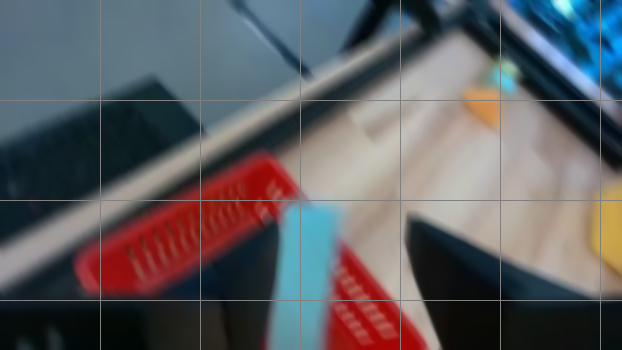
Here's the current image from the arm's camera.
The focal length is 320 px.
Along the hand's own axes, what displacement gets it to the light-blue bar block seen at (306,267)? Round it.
1 centimeter to the left; 4 centimeters down; 4 centimeters forward
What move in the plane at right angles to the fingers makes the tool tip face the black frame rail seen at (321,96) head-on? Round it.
0 centimeters to the left; 3 centimeters up
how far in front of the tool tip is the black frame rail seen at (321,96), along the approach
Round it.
19 centimeters
